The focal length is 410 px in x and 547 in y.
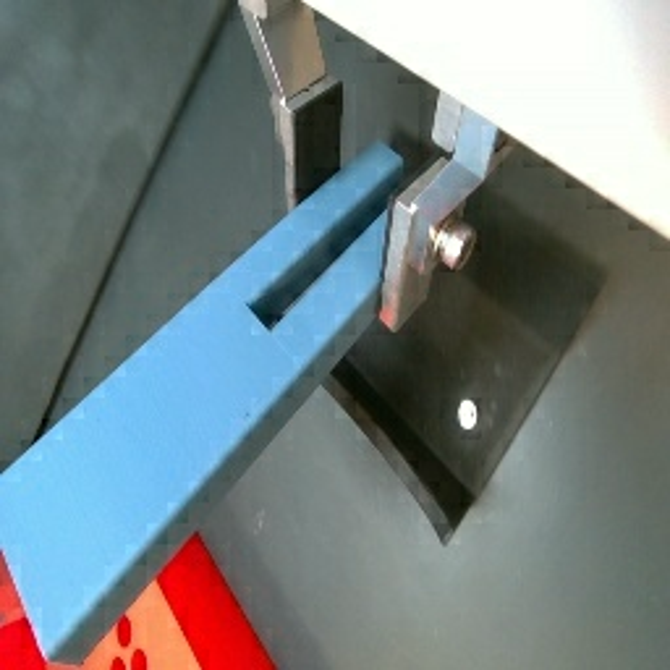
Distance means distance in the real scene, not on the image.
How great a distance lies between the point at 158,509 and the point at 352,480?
169 mm

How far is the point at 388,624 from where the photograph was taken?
23.8cm

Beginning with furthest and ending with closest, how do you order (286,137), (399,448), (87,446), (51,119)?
(51,119) → (399,448) → (286,137) → (87,446)

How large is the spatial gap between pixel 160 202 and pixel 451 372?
10.77 inches

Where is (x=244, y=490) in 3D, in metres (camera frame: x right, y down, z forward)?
(-0.059, 0.082, 0.291)

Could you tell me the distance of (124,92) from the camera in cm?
33.9

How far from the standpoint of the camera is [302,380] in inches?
4.99

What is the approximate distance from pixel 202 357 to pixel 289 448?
0.539 feet

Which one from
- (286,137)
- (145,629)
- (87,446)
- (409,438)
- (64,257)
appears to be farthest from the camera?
(64,257)

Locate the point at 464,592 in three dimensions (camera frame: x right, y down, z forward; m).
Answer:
(0.075, 0.104, 0.222)

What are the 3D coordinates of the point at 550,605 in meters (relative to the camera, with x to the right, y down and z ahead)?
(0.112, 0.101, 0.203)

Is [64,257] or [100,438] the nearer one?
[100,438]

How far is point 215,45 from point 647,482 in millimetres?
379

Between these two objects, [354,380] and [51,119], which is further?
[51,119]

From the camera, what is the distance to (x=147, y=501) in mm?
102

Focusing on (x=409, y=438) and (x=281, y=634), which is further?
(x=281, y=634)

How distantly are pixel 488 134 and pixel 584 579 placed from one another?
181 mm

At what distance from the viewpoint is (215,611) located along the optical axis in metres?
0.270

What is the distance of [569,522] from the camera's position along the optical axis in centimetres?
20.4

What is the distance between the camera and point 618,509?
0.195 metres

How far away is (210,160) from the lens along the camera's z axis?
0.339 metres

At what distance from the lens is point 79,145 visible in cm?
34.2

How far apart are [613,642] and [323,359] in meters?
0.180
